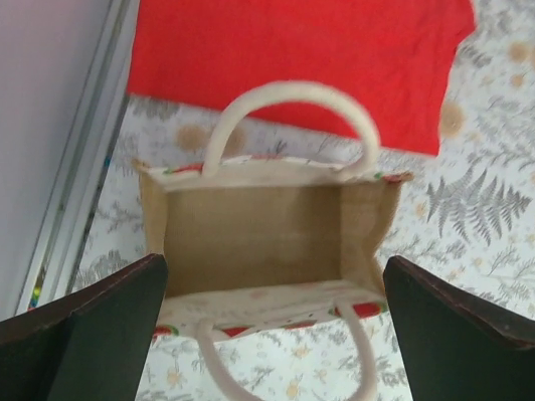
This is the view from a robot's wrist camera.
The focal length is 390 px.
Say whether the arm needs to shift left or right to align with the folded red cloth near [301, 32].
right
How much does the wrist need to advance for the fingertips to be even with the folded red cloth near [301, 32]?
354 millimeters
